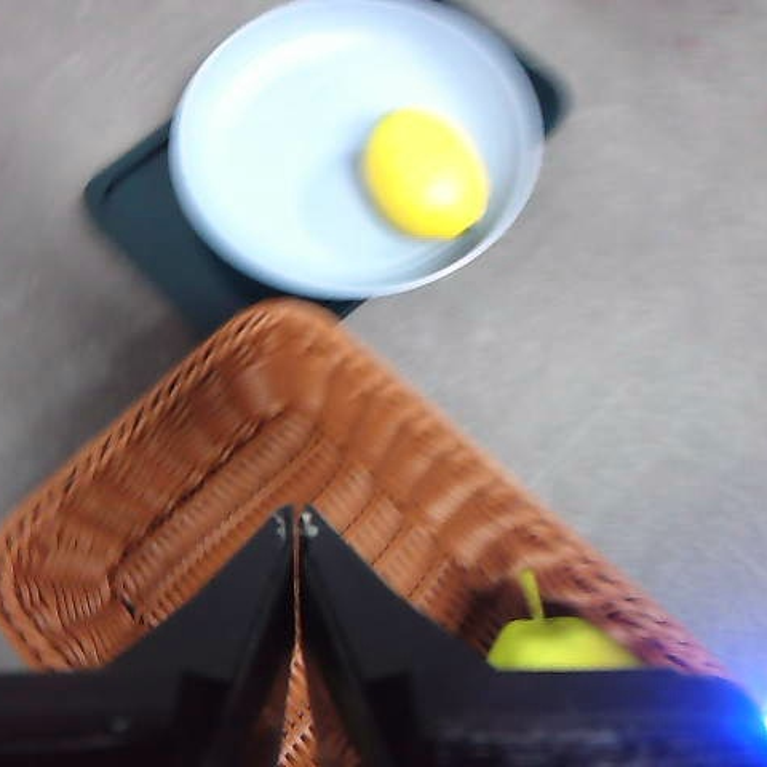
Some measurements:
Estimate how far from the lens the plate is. 44.3 centimetres.
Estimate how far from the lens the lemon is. 37.3 centimetres.
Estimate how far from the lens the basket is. 37.5 centimetres.
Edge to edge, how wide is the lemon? 6.0 centimetres.
